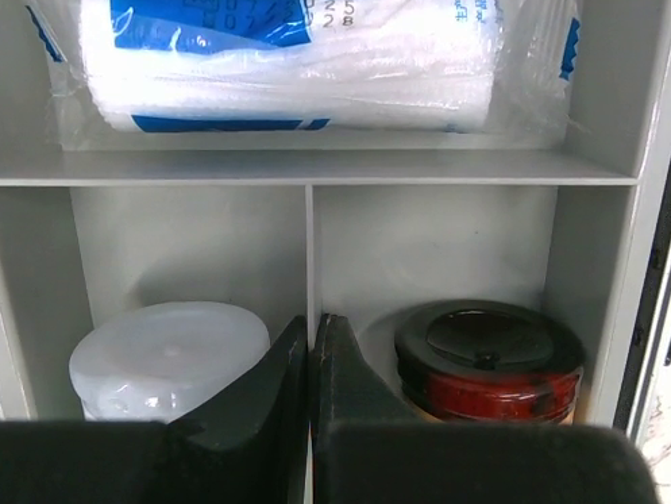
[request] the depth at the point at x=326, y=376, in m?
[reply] 0.099 m
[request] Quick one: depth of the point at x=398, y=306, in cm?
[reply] 14.8 cm
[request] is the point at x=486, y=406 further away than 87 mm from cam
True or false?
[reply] true
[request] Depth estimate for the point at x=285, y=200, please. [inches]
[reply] 5.5 in
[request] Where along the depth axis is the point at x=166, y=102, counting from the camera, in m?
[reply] 0.106 m
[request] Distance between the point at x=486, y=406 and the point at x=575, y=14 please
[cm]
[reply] 9.4 cm
